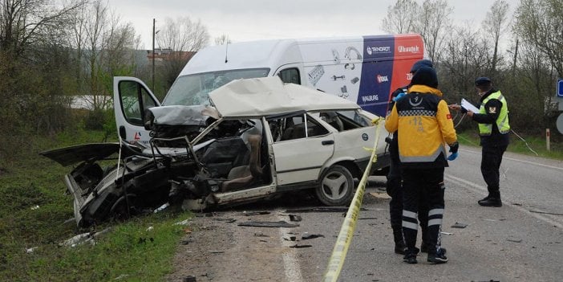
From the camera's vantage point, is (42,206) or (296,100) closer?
(296,100)

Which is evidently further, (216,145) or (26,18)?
(26,18)

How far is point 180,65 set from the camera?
56.3m

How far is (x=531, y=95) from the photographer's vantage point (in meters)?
35.1

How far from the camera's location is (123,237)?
25.1ft

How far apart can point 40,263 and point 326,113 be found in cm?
493

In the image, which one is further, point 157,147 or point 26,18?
point 26,18

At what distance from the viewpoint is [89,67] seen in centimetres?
4553

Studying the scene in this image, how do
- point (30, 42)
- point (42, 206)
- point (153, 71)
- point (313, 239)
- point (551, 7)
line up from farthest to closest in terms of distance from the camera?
point (153, 71), point (551, 7), point (30, 42), point (42, 206), point (313, 239)

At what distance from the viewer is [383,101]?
14297mm

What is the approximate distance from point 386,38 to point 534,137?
2170 centimetres

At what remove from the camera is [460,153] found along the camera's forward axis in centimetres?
2545

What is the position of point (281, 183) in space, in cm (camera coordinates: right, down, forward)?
(1, 61, 937)

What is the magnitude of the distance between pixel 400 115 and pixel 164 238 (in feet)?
9.97

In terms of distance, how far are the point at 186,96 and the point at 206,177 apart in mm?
3505

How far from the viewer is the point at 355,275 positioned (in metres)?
5.70

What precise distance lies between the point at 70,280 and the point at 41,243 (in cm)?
304

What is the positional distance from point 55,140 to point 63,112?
2.27 m

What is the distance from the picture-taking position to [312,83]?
13000 mm

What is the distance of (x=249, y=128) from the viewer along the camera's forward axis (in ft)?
32.3

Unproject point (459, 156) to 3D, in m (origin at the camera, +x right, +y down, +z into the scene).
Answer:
(6.27, 0.54, 22.92)

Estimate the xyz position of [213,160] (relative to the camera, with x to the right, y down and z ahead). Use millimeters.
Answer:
(-973, 276, 9359)

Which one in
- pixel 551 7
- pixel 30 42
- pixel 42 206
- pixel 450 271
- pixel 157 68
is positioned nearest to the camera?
pixel 450 271
